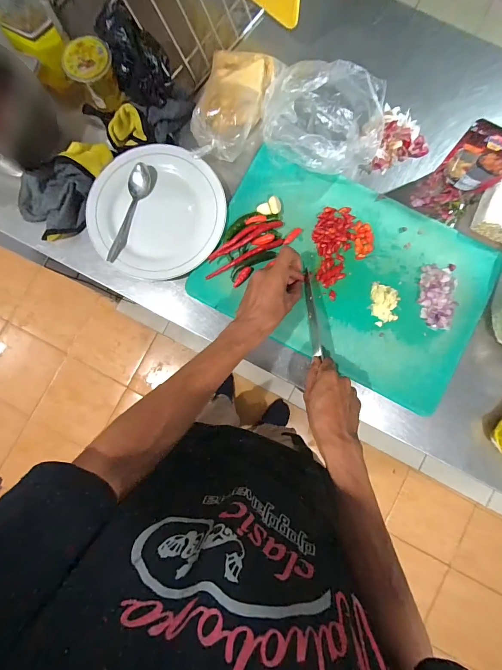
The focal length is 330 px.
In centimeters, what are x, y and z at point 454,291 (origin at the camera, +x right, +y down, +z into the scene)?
(32.7, -7.0, 52.8)

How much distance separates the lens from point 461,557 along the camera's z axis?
4.274 ft

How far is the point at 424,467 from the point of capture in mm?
1332

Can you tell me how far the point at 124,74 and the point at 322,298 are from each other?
455mm

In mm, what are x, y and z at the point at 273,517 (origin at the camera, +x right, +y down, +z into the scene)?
(24, 195, 351)

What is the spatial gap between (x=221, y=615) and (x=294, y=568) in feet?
0.376

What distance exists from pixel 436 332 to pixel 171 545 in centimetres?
46.8

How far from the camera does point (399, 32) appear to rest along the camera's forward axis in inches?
21.74

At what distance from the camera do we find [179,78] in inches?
21.33

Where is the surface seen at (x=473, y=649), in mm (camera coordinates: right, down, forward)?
(835, 1178, 1235)

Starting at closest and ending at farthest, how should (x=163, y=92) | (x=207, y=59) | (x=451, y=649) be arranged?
1. (x=163, y=92)
2. (x=207, y=59)
3. (x=451, y=649)

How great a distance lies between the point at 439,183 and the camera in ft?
1.818

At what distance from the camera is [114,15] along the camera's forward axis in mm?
455

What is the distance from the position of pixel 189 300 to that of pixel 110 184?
227 mm

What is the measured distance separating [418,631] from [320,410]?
228mm

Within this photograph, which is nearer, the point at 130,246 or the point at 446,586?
the point at 130,246

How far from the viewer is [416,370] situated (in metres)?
0.503

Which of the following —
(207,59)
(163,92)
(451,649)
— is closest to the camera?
(163,92)

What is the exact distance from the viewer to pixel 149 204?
545mm

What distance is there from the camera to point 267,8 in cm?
55.3

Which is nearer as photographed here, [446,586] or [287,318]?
[287,318]

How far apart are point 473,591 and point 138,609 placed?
5.431 ft

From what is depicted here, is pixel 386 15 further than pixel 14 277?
No
